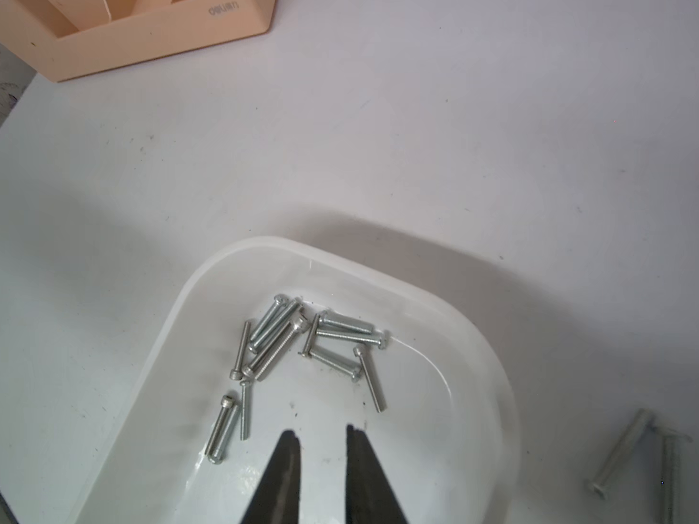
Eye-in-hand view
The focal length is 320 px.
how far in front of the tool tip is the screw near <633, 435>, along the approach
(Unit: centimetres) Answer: 3.5
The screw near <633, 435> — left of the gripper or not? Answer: No.
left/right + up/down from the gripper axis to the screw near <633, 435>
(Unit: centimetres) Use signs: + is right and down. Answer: 14.2, 3.9
